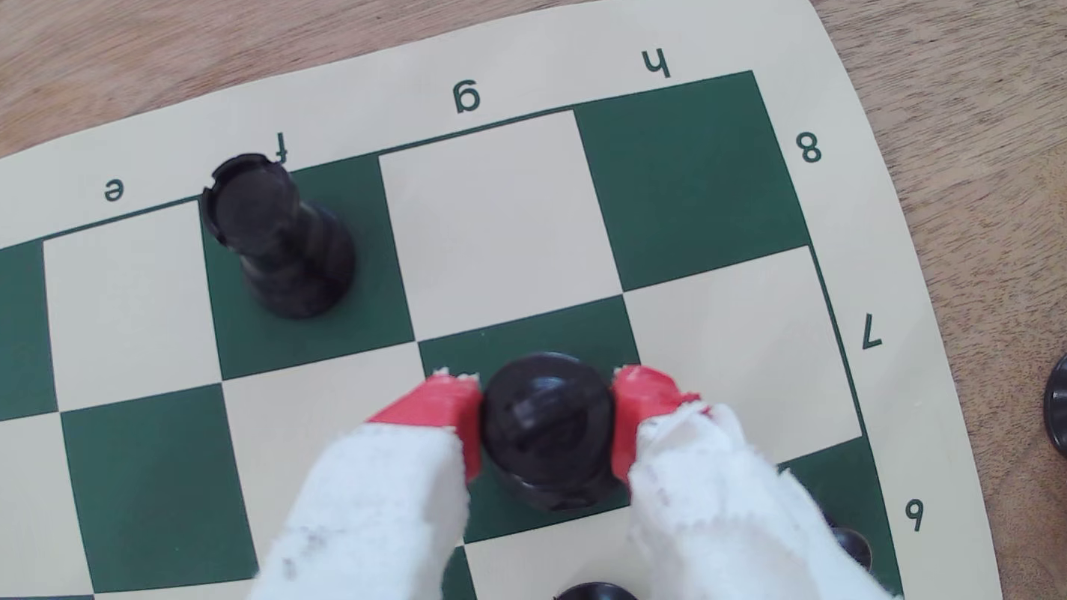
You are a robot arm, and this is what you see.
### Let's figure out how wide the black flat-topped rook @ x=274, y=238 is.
The black flat-topped rook @ x=274, y=238 is roughly 1.6 cm across.

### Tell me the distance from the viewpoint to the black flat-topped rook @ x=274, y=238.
From the lens, the black flat-topped rook @ x=274, y=238 is about 14.0 cm away.

